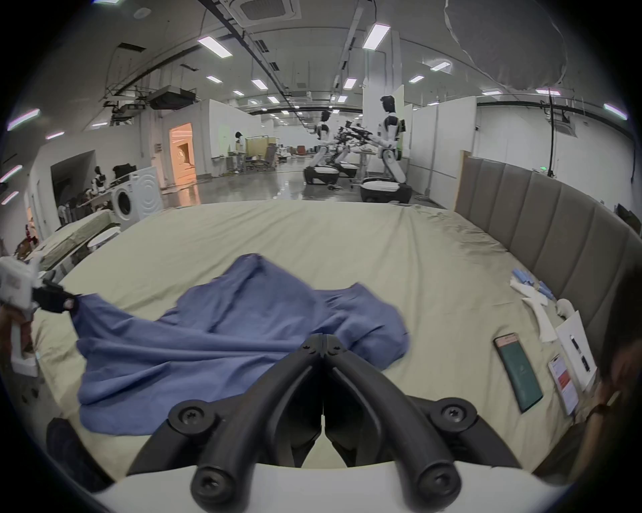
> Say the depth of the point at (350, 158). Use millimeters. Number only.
4830
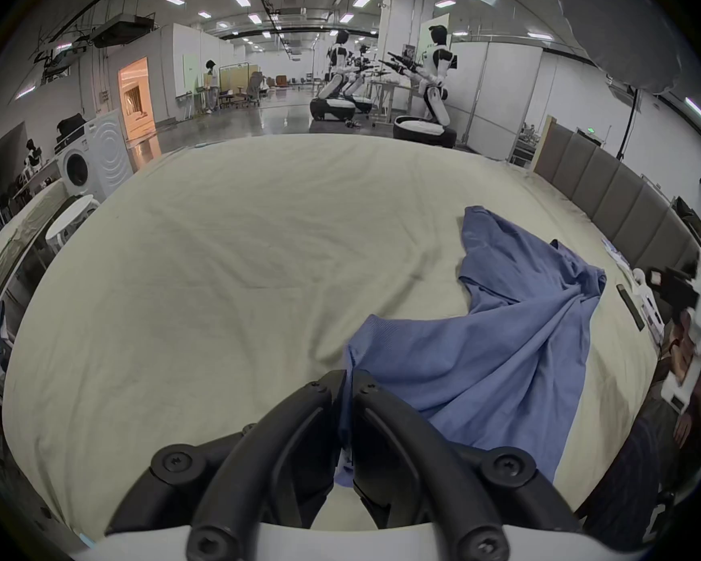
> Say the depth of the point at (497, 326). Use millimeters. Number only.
200
